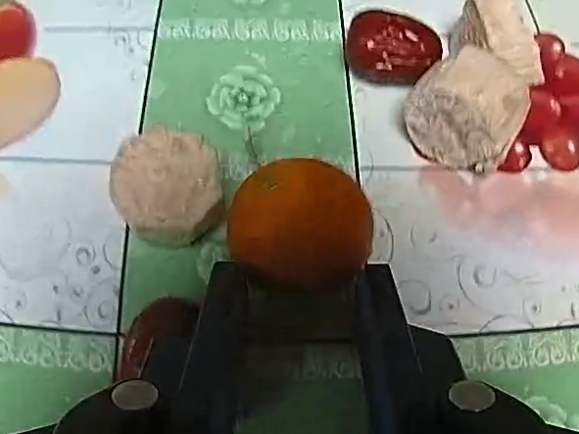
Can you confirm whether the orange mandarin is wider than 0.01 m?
yes
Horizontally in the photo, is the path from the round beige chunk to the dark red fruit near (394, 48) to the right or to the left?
right
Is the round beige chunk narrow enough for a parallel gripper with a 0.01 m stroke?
no
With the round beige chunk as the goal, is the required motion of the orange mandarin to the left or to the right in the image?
left
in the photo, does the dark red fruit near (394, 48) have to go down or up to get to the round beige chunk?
down
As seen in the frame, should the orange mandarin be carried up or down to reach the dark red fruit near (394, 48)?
up
